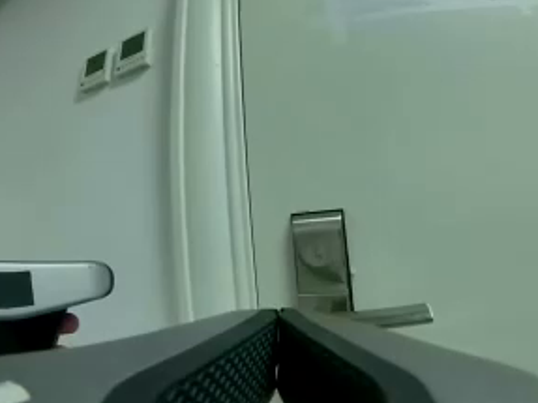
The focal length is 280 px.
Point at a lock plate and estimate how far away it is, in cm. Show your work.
Pixel: (321, 257)
Edges: (292, 264), (346, 260)
Span in pixels = sqrt((346 - 292)^2 + (264 - 260)^2) = 54 px
Real span ≈ 6.9 cm
Distance from the camera = focal length * real span / span in pixels = 280 * 6.9 / 54 = 35.8 cm
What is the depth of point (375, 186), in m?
0.35
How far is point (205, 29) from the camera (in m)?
0.44
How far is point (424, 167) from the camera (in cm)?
33.0
